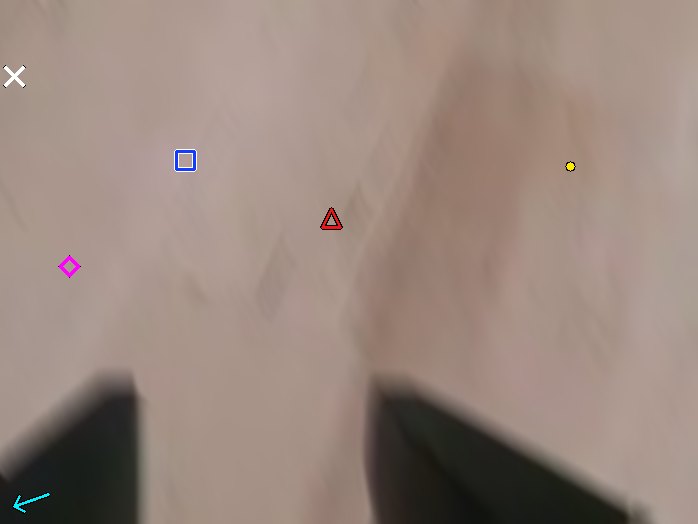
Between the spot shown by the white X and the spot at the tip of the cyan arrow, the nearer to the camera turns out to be the spot at the tip of the cyan arrow.
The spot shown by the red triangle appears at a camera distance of 21.2 cm.
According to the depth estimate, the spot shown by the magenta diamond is 19.9 cm from the camera.
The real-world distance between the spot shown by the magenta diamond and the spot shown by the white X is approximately 4.8 cm.
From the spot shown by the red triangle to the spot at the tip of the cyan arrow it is 14.1 cm.
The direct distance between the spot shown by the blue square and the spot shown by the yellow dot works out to 7.9 cm.
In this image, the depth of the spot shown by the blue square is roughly 21.3 cm.
